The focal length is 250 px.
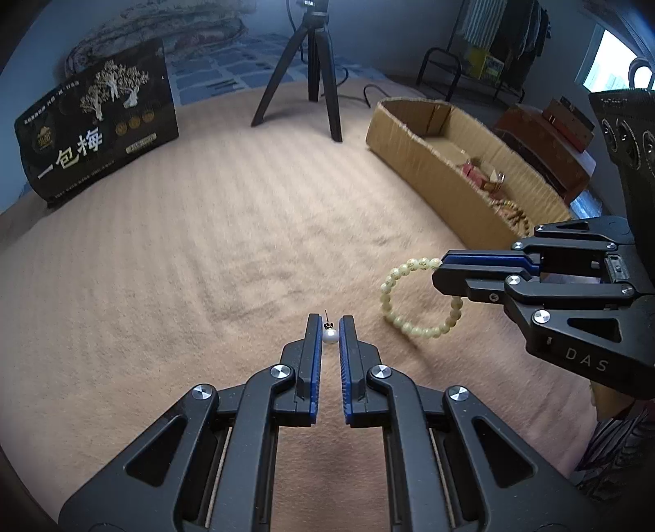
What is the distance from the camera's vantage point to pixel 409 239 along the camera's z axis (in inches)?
8.78

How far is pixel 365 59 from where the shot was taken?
4.608 feet

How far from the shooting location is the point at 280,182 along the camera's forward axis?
24.3 centimetres

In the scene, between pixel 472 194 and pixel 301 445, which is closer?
pixel 301 445

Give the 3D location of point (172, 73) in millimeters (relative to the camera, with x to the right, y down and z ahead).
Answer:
(-465, -550, 489)

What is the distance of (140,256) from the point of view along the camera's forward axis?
0.580ft

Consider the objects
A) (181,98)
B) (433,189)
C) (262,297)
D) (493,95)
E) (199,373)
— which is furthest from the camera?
(493,95)

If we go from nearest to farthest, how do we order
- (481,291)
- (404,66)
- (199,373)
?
(481,291) → (199,373) → (404,66)

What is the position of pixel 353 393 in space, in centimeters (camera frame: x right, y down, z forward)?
(0.8, 4.3, 7.2)

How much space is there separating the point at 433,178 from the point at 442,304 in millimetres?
120

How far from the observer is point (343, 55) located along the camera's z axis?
132.1 centimetres

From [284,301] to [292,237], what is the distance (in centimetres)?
5.8

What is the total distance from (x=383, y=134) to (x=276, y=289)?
0.673ft

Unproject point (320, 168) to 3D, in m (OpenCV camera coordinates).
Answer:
(-0.008, -0.098, 0.263)

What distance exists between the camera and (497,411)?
0.143 m

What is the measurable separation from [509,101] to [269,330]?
3.486m

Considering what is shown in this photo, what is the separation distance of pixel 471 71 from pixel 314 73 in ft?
6.496

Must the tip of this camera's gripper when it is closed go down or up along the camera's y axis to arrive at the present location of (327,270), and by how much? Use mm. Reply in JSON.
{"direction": "up", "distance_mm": 25}

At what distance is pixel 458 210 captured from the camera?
0.213 metres

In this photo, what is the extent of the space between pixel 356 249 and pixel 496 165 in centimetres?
26.8

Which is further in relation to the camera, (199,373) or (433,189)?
(433,189)

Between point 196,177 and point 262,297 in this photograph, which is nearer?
point 262,297

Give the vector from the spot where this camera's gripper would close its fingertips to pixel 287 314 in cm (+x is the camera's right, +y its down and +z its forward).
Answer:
(-2.8, 0.4, 4.2)

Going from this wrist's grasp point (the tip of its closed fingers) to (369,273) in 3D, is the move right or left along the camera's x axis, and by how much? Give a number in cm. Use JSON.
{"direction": "right", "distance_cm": 3.3}

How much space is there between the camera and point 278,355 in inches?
6.12

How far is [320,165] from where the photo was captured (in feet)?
0.874

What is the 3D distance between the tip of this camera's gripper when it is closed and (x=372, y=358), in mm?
45
